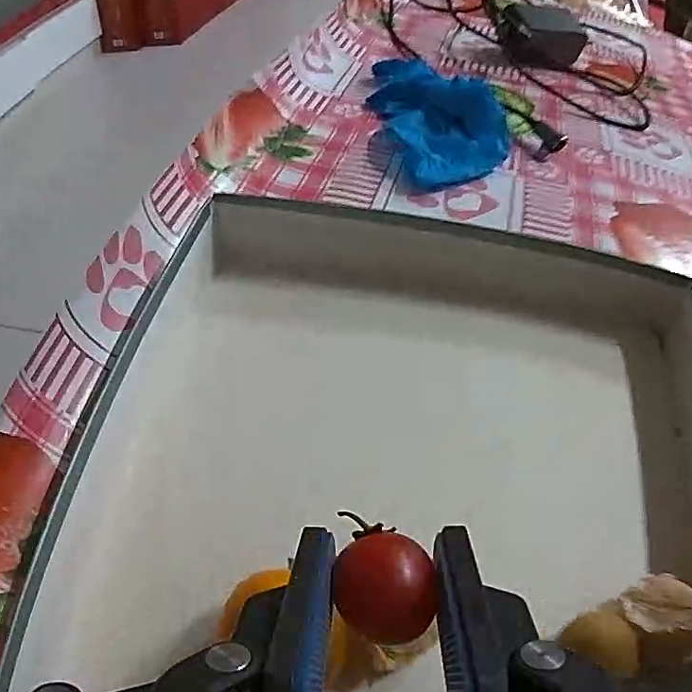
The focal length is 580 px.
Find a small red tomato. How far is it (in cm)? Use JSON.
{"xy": [382, 576], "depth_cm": 10.6}
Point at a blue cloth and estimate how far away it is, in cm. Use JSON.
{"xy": [444, 128], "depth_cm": 31.3}
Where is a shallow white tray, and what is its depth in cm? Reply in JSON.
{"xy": [419, 375], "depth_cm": 21.9}
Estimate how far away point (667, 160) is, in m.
0.336
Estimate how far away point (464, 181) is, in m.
0.299
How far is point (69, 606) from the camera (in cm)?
15.3
